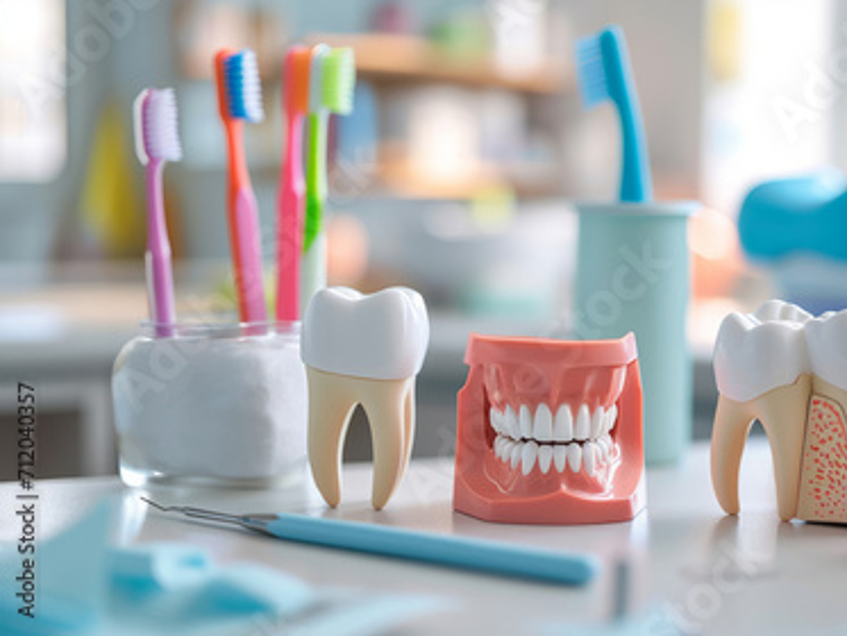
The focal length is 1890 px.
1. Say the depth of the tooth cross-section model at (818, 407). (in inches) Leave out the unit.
25.7
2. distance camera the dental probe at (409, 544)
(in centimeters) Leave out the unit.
59.9
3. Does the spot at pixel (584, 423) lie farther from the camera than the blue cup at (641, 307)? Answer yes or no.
No.
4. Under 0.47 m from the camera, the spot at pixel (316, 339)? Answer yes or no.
No.
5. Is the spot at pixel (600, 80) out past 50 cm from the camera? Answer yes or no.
Yes.
